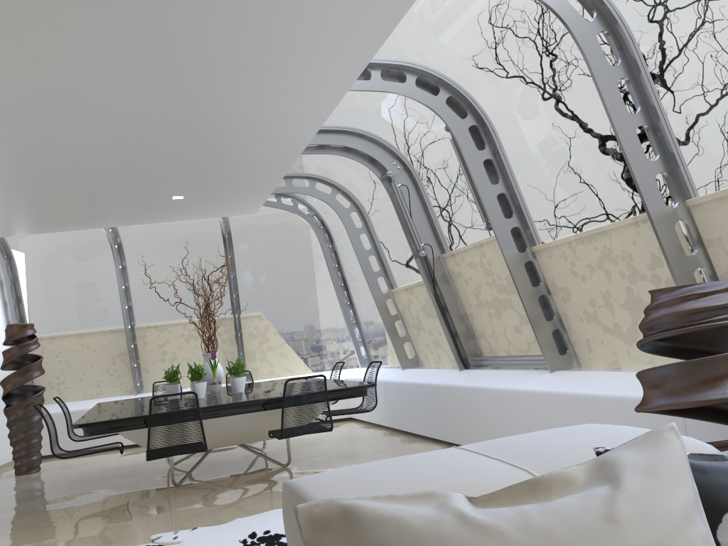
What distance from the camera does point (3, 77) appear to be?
369 cm

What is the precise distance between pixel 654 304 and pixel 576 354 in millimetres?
2382

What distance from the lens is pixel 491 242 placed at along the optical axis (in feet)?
18.2

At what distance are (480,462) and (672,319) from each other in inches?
65.0

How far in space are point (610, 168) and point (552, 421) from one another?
186 centimetres

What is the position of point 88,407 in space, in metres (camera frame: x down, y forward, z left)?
(1.91, 8.92, 3.90)

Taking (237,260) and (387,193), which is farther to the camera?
(237,260)

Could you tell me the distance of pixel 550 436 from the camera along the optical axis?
1.59m

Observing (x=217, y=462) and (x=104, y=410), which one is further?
(x=217, y=462)

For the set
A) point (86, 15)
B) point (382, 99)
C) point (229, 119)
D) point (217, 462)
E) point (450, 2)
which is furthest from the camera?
point (217, 462)

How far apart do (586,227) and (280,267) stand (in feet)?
18.7

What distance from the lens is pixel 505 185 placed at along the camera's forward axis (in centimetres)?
512

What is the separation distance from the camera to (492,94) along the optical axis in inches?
191

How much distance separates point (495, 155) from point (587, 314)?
1458 mm

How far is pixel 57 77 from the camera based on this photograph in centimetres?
377

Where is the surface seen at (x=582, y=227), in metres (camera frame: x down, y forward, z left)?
(-0.33, 4.57, -1.58)

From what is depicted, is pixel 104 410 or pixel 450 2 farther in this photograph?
pixel 104 410

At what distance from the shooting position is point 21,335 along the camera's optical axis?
7715mm

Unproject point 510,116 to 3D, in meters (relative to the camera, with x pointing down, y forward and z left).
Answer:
(-1.20, 4.83, -1.12)

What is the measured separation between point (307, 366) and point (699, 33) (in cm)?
743

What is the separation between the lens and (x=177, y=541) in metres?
4.03

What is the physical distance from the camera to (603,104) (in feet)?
11.8

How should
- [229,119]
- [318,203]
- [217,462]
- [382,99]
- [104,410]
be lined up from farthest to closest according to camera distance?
1. [318,203]
2. [217,462]
3. [104,410]
4. [382,99]
5. [229,119]
